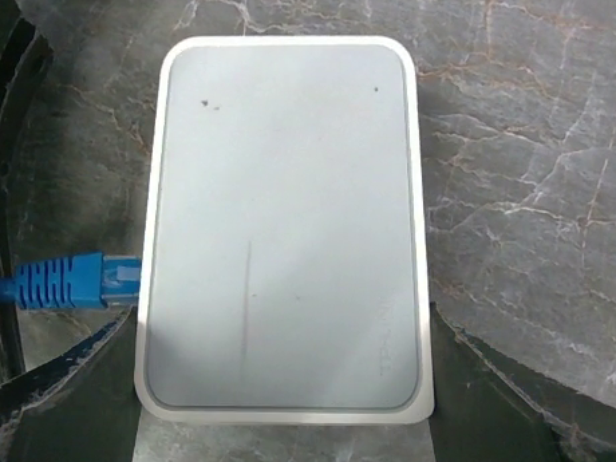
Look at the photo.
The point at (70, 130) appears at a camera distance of 186 mm.
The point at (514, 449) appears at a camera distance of 89 mm.
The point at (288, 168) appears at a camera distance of 147 mm.
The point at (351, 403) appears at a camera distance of 133 mm.
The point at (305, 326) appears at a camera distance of 137 mm.
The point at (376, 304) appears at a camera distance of 139 mm.
